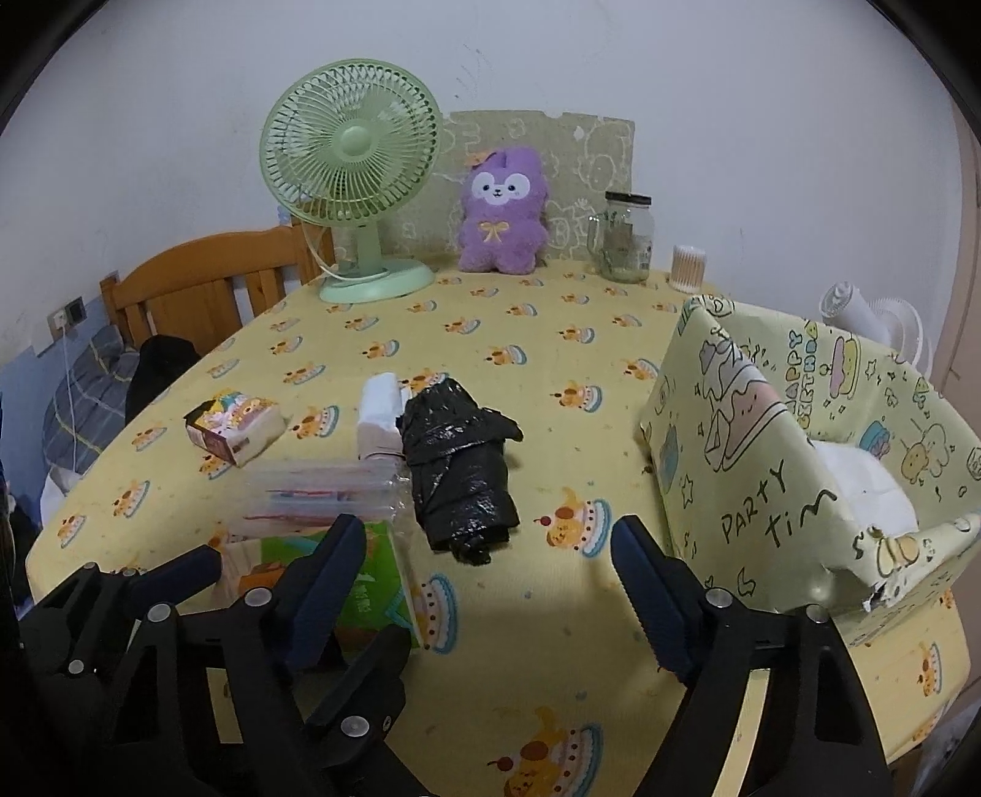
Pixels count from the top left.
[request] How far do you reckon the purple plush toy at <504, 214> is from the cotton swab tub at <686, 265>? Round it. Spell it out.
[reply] Twenty-nine centimetres
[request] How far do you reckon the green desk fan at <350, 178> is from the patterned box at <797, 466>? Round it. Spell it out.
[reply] Forty-four centimetres
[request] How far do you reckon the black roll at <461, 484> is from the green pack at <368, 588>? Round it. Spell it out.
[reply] Six centimetres
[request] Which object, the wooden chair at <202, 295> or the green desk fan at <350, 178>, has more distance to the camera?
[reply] The wooden chair
